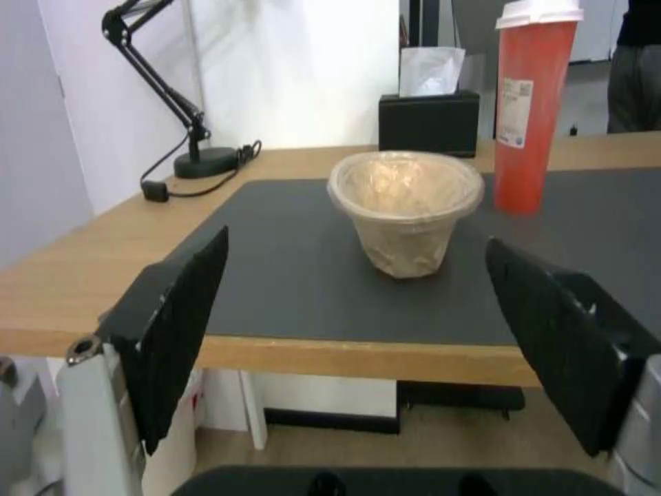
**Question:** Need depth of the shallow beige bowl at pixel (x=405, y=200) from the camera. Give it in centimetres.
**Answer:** roughly 39.5 centimetres

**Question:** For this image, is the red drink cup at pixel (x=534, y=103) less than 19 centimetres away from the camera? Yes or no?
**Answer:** no

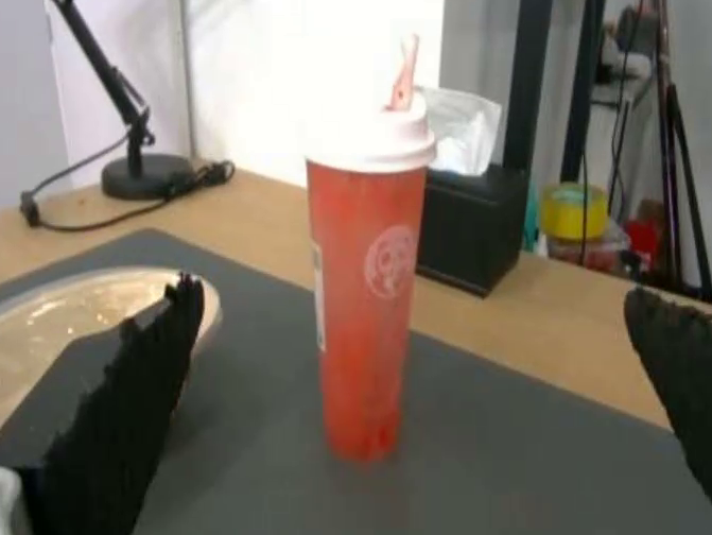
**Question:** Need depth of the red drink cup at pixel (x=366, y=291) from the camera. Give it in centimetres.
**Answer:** roughly 32.9 centimetres

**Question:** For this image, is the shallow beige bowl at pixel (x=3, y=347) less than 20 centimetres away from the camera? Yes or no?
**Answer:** no

